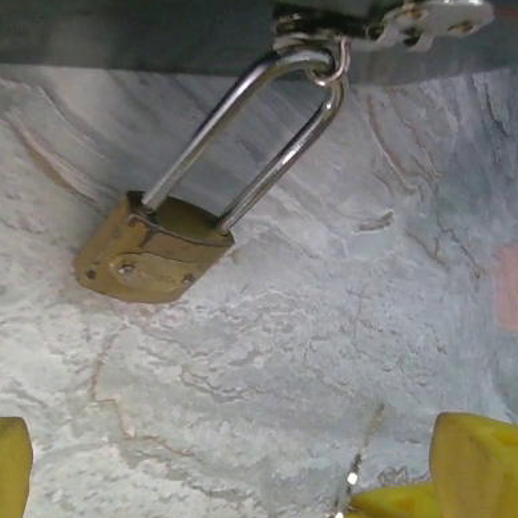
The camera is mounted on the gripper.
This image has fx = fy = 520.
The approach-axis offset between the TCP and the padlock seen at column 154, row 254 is 4 centimeters.
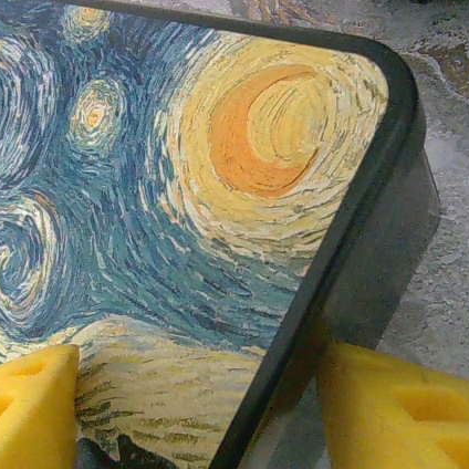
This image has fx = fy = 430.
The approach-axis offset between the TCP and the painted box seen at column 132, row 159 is 3 centimeters.
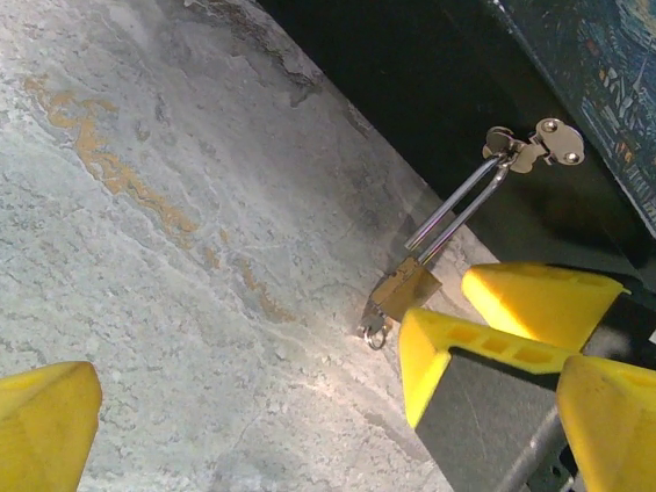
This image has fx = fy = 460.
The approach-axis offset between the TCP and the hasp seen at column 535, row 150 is 9 centimeters.
